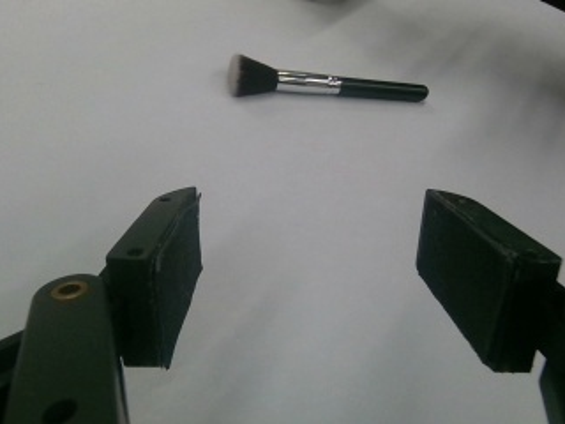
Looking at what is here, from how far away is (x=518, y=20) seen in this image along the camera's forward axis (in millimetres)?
425

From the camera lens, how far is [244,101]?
250 millimetres

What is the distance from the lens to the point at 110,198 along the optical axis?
187mm

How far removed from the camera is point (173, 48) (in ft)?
0.865

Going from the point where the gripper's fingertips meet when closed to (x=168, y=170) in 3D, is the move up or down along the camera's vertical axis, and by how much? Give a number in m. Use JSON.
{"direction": "up", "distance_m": 0.024}

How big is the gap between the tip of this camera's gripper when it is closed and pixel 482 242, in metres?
0.047

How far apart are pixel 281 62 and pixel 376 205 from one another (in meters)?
0.134

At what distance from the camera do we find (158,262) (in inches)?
2.86

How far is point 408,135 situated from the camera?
10.61 inches

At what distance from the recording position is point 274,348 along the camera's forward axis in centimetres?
16.6

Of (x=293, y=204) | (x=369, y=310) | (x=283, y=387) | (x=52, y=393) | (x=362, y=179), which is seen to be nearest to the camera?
(x=52, y=393)

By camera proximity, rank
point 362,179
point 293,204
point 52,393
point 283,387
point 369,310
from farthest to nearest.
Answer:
1. point 362,179
2. point 293,204
3. point 369,310
4. point 283,387
5. point 52,393

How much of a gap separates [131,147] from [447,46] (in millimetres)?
302

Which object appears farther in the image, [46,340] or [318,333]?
[318,333]

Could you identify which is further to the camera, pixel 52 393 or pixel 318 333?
pixel 318 333

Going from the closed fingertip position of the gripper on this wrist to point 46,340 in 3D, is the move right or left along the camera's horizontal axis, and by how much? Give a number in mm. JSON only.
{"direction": "left", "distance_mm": 43}

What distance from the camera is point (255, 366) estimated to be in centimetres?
16.0

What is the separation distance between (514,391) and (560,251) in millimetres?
106

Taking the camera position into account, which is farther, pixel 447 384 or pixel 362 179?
pixel 362 179

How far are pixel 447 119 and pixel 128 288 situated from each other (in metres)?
0.282

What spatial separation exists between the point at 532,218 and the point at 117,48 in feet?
0.965

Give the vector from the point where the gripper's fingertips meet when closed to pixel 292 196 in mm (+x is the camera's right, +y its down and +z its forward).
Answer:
(-2, -10, 103)

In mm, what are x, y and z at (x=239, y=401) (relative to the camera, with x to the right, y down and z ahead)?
(-17, 75, 151)

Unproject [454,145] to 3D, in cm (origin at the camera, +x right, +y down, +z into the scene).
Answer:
(12.2, -4.7, 27.5)

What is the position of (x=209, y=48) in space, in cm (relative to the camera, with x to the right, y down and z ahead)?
(-5.3, -11.7, 27.3)

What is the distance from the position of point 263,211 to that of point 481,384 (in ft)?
0.435

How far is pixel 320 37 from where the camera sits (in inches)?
12.41
